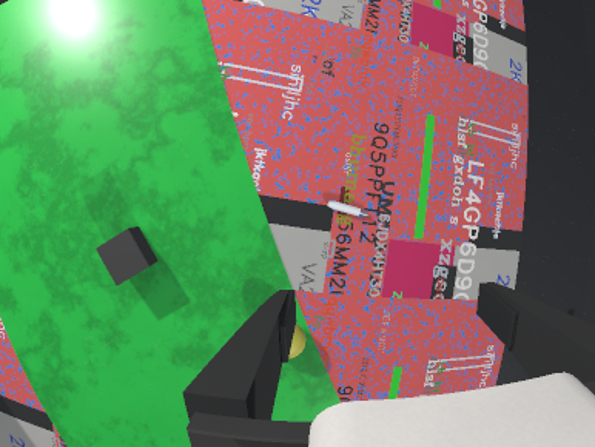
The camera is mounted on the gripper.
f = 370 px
Query: Estimate depth: the block located at [127, 255].
Result: 34.7 cm
Query: whether the spot at pixel [557, 30] is farther from the viewer than the spot at pixel [117, 185]
True or false?
Result: true
Query: Is the spot at pixel [453, 59] or is the spot at pixel [85, 255] the farther one from the camera?
Result: the spot at pixel [453, 59]
Query: Is the plug located at [347, 208] more than 50 cm from where the picture was taken? True or false?
Result: false
Query: How far off is the plug located at [347, 208] from the block located at [127, 255]?
Result: 24.4 cm
